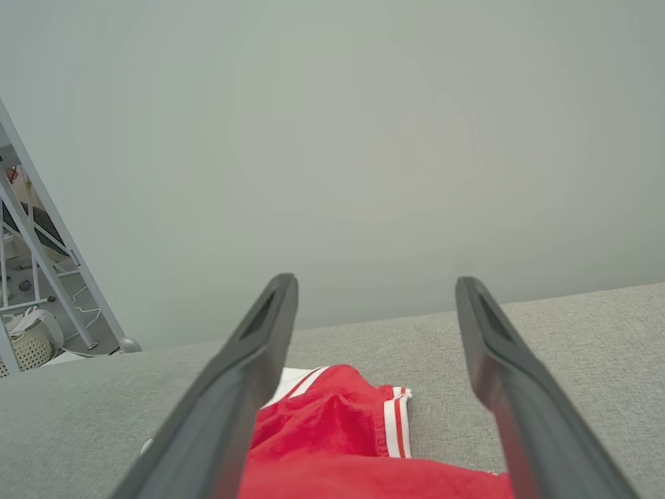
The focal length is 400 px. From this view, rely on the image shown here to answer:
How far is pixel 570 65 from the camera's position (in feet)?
1.466

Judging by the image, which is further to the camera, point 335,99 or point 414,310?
point 414,310

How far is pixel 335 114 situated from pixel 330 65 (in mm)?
61

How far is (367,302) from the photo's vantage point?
64.4cm

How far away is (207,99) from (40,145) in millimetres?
325

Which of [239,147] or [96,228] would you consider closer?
[239,147]

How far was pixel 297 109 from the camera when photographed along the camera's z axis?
0.549m

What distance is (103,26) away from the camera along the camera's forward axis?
1.872ft

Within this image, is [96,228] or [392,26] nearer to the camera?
[392,26]

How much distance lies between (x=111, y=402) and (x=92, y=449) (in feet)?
0.210

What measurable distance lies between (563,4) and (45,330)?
1.641 m

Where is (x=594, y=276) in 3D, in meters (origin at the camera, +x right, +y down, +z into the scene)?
(0.370, 0.038, 0.537)

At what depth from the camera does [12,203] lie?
128.2cm

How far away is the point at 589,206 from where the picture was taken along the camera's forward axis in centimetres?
50.3

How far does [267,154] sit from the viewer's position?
1.927ft

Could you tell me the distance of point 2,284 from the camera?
213.4 cm

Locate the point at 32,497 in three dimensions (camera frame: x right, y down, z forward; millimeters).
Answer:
(-230, 190, 310)

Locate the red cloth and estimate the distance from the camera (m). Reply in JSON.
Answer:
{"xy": [347, 462], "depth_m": 0.200}
